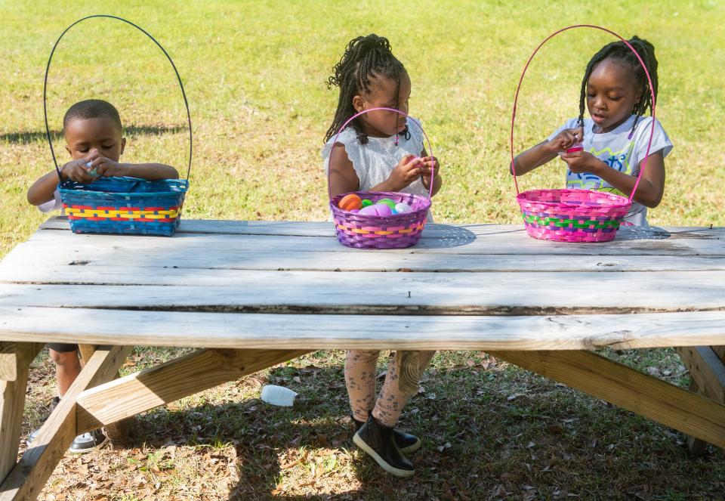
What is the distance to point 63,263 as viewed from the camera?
2188 millimetres

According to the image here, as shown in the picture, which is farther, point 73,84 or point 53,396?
point 73,84

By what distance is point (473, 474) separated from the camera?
2877 millimetres

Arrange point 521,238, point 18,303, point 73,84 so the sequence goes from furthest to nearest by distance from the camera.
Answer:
point 73,84, point 521,238, point 18,303

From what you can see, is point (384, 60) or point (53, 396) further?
point (53, 396)

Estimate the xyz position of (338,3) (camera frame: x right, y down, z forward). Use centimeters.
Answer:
(-41, -431, 1327)

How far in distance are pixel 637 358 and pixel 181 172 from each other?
3.88 meters

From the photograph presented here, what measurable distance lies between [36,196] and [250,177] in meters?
3.85

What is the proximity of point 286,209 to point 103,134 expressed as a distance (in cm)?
308

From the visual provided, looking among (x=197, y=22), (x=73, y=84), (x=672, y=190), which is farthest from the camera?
(x=197, y=22)

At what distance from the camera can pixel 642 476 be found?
2867 mm

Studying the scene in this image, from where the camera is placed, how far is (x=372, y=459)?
2910 mm

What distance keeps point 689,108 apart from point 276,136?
463 cm

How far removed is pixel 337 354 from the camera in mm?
3803

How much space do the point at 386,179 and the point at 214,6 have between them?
11.3 meters

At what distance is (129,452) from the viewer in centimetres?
297

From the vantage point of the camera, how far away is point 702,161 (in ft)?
22.8

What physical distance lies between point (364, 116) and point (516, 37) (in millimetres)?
9266

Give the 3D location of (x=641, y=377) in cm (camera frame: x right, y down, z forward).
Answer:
(75, 34, 205)

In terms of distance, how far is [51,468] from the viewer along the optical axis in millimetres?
2020

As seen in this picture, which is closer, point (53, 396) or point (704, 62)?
point (53, 396)

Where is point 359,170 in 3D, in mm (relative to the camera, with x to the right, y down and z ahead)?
(-10, -306, 2906)

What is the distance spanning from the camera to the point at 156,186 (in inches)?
105
